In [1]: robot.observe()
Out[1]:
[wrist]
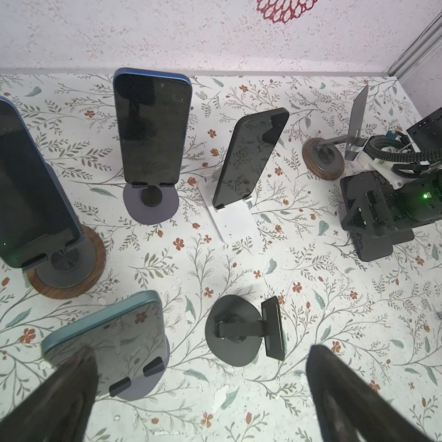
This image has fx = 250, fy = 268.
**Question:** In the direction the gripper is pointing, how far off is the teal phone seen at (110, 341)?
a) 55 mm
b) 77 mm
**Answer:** a) 55 mm

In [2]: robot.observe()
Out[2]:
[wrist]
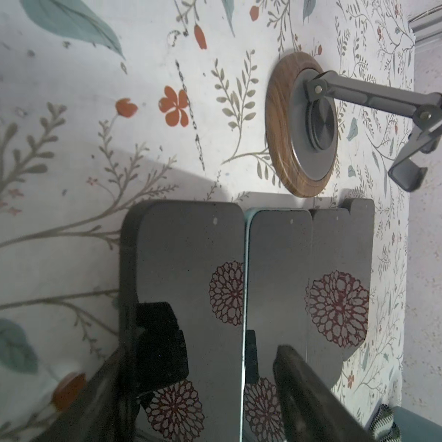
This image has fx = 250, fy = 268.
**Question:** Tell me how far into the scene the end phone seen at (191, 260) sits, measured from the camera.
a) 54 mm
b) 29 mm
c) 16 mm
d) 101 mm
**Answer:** d) 101 mm

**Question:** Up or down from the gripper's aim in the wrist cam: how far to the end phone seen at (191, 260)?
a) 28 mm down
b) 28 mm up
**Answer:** b) 28 mm up

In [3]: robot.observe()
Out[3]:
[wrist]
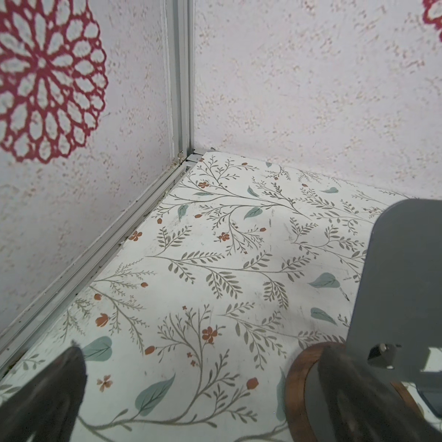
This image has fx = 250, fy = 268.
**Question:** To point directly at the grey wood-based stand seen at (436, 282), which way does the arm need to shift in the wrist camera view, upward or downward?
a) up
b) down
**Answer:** a) up

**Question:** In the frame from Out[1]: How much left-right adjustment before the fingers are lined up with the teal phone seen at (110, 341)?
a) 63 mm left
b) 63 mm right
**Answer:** a) 63 mm left

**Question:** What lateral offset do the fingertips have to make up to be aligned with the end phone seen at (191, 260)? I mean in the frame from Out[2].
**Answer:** 5 mm left

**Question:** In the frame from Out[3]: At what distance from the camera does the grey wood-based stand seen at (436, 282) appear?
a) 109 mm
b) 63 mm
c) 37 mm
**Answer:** a) 109 mm

